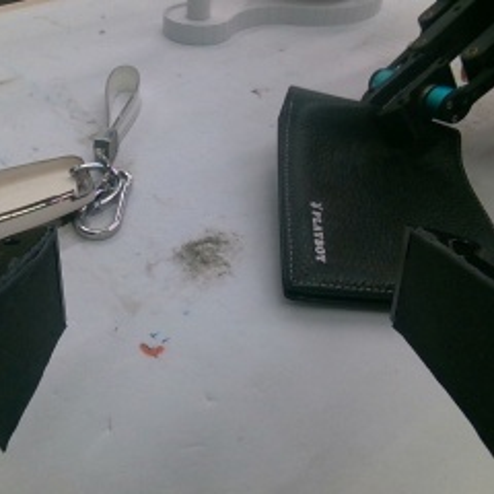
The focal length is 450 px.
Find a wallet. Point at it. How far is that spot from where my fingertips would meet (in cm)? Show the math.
Where the fingertips would meet: at (227, 276), depth ~ 11.4 cm
Wallet: at (373, 180), depth ~ 21.9 cm
Forward = object depth - fingertip depth = 21.9 - 11.4 = 10.5 cm
Right of the fingertips ~ 8.1 cm
Down from the fingertips ~ -4.0 cm
Distance = sqrt(forward**2 + right**2 + down**2) = sqrt(10.5**2 + 8.1**2 + (-4.0)**2) = 13.9 cm
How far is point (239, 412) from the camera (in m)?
0.154
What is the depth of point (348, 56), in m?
0.353
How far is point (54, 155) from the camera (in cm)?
25.3
